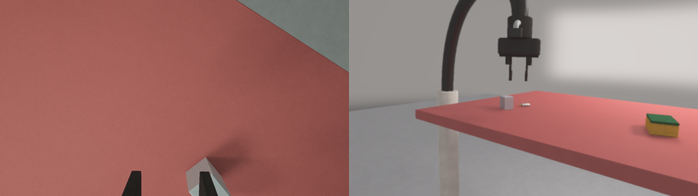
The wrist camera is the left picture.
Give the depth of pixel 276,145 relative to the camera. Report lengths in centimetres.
About 22.9 cm.
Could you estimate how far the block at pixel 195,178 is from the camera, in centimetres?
Maybe 20.3 cm.
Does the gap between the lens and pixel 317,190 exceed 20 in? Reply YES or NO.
NO
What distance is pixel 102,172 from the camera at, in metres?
Maybe 0.230 m.
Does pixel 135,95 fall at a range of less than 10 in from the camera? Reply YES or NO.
YES
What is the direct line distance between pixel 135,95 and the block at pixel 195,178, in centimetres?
I'd say 12.2 cm.
